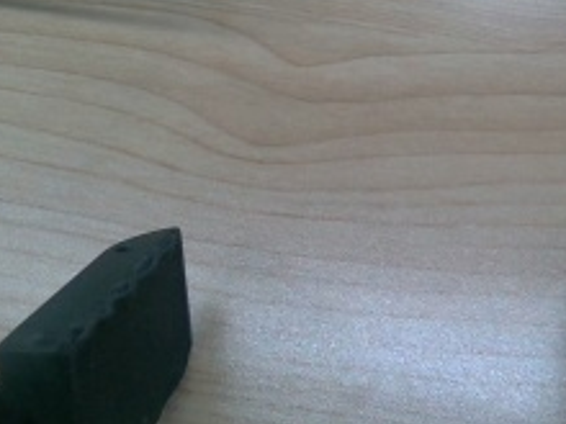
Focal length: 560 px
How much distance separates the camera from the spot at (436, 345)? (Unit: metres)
approx. 0.100 metres
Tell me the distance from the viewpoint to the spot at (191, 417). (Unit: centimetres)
approx. 9.9 centimetres
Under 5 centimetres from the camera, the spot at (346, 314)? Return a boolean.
false
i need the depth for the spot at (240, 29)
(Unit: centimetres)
approx. 14.5 centimetres
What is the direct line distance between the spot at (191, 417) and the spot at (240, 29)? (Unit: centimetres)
approx. 9.4 centimetres
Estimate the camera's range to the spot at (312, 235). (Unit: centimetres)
approx. 11.4 centimetres
